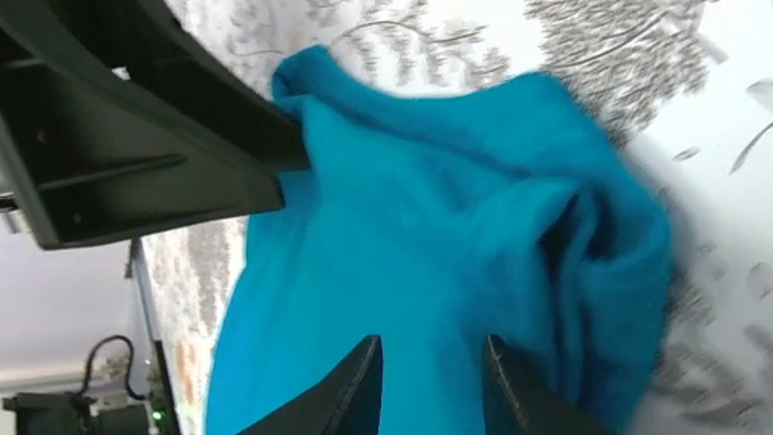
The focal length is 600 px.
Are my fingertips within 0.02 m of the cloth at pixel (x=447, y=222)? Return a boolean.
false

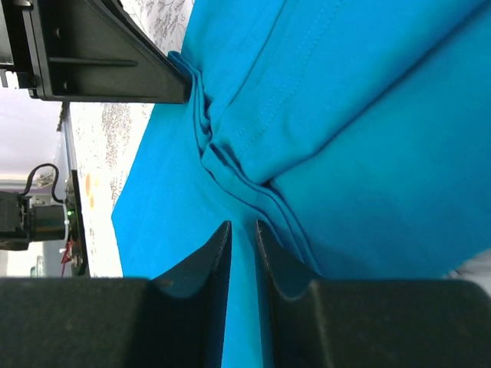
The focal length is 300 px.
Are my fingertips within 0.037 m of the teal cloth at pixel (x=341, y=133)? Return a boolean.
false

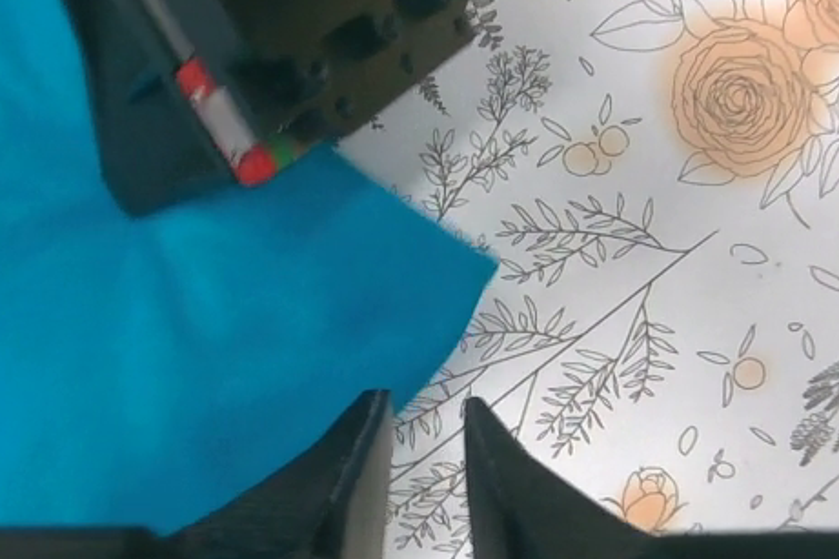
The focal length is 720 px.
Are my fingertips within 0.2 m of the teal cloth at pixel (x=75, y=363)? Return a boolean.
true

